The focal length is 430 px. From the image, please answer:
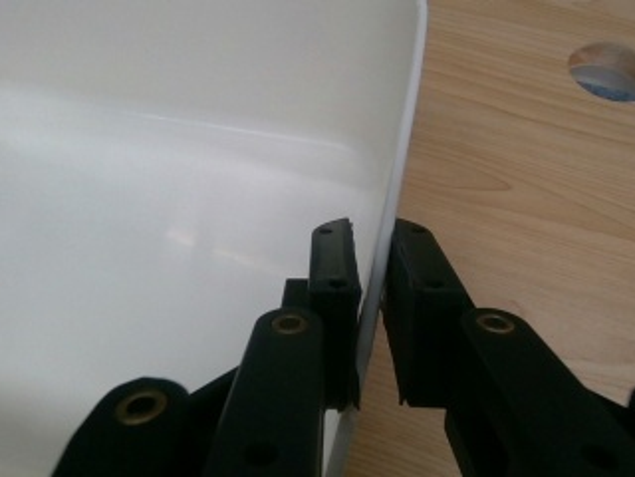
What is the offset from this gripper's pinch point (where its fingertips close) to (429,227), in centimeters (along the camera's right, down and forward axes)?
(4.2, -1.4, 9.1)

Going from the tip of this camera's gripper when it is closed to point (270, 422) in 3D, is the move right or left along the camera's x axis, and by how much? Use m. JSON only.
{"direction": "left", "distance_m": 0.017}

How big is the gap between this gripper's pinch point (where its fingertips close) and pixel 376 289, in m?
0.024

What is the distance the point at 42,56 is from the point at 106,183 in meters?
0.082

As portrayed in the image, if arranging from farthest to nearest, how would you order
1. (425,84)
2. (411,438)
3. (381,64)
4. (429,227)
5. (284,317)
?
(425,84) > (429,227) > (381,64) > (411,438) > (284,317)

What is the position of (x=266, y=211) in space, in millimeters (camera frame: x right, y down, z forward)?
(-24, -13, 208)

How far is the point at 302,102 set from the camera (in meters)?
0.213

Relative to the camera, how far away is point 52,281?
200 millimetres

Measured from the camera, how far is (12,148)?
239mm

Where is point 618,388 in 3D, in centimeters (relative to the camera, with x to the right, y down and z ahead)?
(11.7, 5.8, 16.4)

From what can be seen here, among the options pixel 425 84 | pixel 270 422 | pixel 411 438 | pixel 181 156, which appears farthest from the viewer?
pixel 425 84

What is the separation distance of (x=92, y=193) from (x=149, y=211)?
0.035 m

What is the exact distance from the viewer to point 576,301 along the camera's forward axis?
0.181m

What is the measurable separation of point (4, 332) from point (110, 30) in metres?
0.150

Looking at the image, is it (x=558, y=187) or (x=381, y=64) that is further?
(x=558, y=187)

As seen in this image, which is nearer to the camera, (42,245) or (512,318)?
(512,318)

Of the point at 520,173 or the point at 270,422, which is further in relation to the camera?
the point at 520,173

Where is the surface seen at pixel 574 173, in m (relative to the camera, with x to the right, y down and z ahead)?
(0.129, -0.032, 0.213)

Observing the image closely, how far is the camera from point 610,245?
19.3 cm

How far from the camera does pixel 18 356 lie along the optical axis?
0.606 ft

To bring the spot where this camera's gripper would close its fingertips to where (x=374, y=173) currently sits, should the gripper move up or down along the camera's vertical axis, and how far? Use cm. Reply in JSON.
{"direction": "up", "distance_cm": 4.0}

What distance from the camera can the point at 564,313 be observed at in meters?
0.179

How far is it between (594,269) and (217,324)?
6.58 inches

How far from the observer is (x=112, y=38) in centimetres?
21.5

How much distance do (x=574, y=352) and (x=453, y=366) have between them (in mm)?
127

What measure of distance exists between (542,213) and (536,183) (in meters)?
0.018

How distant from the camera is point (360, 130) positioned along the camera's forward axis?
0.701ft
